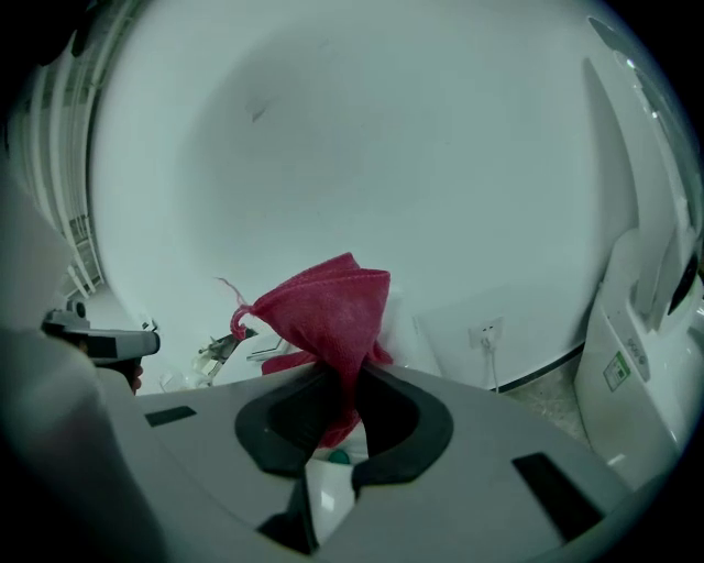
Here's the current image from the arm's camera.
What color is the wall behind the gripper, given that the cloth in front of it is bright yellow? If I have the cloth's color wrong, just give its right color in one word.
Red
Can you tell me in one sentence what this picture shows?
A fisheye view shows a gripper holding up a piece of fabric in front of a pale wall, with a plugged-in power outlet and a white fixture off to the right.
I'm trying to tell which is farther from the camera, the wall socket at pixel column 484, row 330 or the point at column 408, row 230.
wall socket at pixel column 484, row 330
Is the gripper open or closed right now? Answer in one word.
Closed
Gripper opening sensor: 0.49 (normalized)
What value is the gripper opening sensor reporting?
0.49 (normalized)
